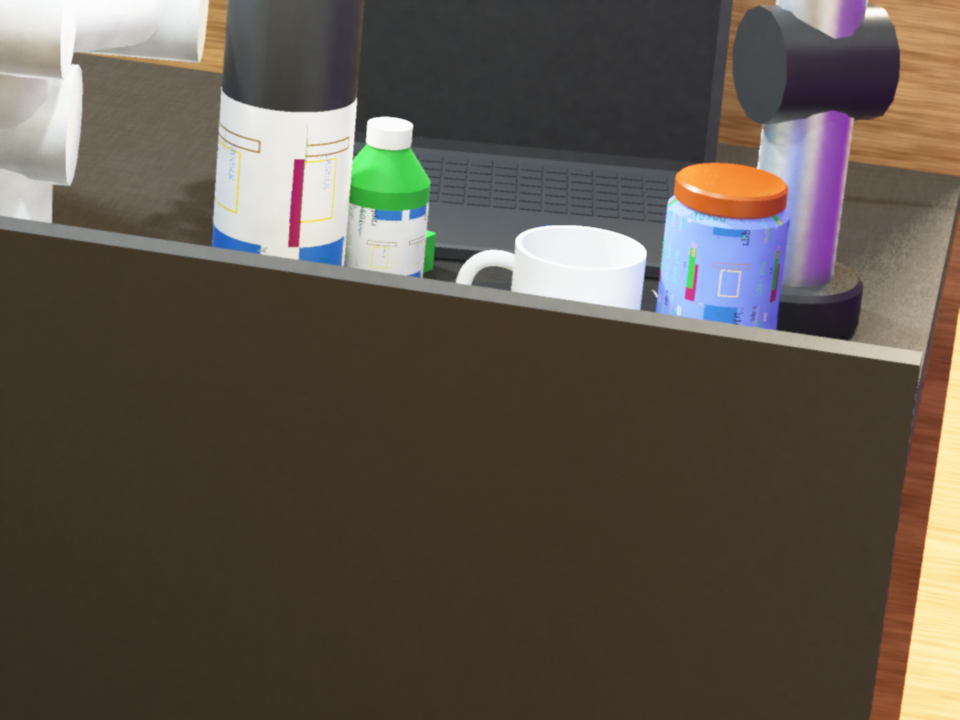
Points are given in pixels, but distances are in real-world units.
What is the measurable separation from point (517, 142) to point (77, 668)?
874mm

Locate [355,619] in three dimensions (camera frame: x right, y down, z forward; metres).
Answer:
(-0.066, 0.137, 1.796)

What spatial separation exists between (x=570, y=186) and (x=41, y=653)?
32.58 inches

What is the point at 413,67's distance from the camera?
2.595 meters

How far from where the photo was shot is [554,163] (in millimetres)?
2603

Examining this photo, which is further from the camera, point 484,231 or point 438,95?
point 438,95

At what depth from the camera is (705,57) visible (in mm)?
2589

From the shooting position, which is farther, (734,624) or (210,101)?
(210,101)

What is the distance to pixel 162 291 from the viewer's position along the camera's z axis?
1.754 meters

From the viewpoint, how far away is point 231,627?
5.945 ft

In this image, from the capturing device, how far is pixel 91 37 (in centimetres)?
210.1

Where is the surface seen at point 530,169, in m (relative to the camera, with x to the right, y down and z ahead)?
(0.038, -0.144, 2.580)

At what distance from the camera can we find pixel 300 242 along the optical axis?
2212mm

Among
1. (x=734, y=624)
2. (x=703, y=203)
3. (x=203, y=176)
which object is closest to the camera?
(x=734, y=624)

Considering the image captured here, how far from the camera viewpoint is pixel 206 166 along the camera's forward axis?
2.560 meters

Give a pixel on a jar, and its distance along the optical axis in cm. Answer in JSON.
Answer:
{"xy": [725, 245], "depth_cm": 214.9}

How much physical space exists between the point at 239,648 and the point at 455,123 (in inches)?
34.04

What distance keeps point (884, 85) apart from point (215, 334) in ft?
2.217
